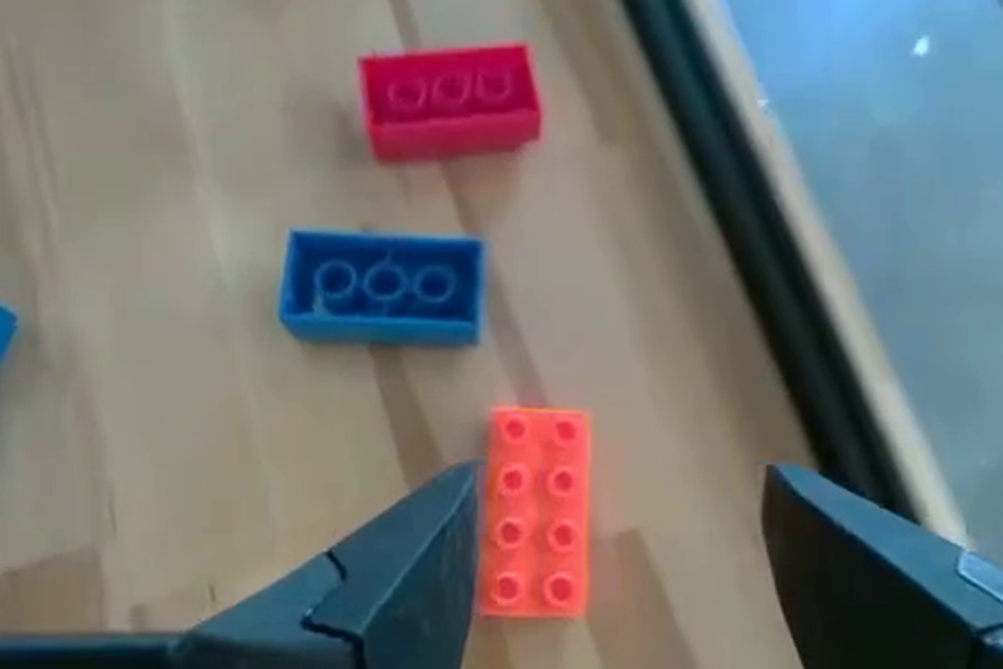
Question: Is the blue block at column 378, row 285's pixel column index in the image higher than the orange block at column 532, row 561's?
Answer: no

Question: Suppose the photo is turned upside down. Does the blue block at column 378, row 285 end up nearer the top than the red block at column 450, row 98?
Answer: yes

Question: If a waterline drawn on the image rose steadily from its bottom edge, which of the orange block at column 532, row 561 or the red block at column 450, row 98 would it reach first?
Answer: the orange block

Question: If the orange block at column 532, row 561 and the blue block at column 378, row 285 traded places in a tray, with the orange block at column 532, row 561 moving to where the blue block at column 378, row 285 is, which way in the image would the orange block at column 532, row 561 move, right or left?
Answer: left

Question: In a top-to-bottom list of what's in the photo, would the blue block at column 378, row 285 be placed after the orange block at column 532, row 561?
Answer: no

